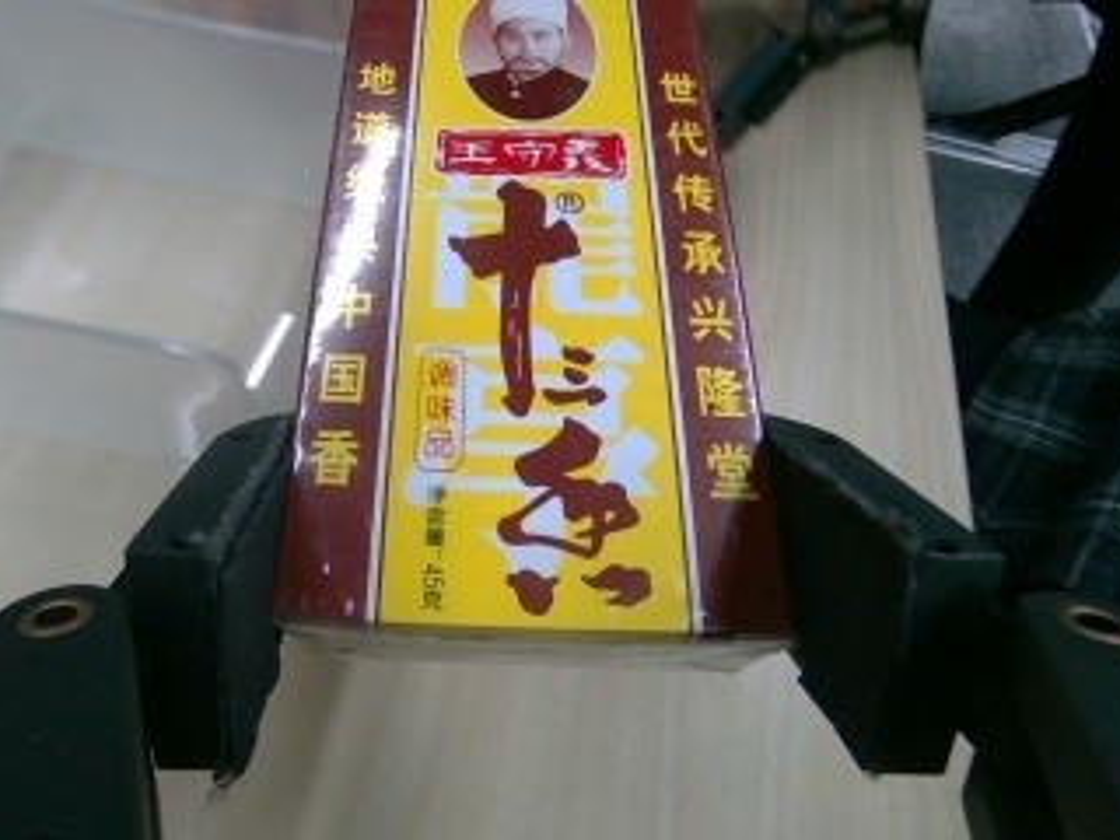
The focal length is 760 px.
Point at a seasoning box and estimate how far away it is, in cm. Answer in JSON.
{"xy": [530, 512], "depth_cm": 8.8}
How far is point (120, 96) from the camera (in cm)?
24.2
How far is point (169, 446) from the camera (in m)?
0.199
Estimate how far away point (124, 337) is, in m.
0.155
